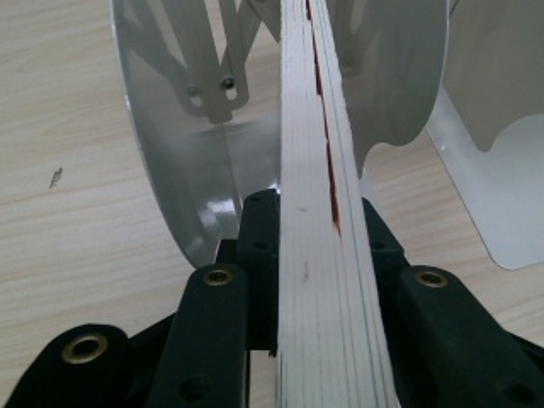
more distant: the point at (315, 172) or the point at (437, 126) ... The point at (437, 126)
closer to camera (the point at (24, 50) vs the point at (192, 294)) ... The point at (192, 294)
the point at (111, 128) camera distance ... 0.265 m
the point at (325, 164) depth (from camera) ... 0.091 m
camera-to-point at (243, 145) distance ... 0.254 m
